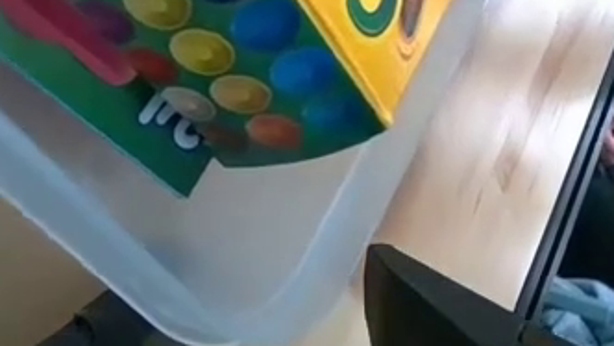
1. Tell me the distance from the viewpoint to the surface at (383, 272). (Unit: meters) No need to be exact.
0.10 meters.
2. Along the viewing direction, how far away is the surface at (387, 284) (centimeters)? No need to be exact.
9 centimeters.
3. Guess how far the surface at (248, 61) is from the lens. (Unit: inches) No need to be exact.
3 inches.
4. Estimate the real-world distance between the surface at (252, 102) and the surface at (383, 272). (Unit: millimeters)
34 millimeters.
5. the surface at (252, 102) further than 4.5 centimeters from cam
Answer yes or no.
Yes.
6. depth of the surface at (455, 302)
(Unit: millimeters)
83 millimeters.
